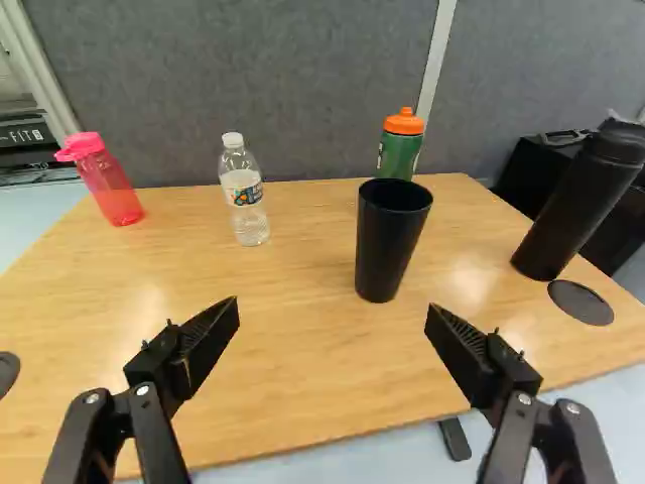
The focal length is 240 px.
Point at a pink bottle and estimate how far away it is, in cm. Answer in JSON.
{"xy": [104, 182], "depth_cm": 43.4}
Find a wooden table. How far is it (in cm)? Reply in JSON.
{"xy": [303, 383], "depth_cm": 27.6}
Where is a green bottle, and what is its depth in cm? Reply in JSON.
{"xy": [400, 153], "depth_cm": 42.4}
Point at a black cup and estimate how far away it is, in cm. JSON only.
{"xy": [392, 243], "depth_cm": 28.0}
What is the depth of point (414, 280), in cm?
40.1
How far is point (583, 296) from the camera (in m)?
0.380
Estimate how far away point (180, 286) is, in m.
0.382
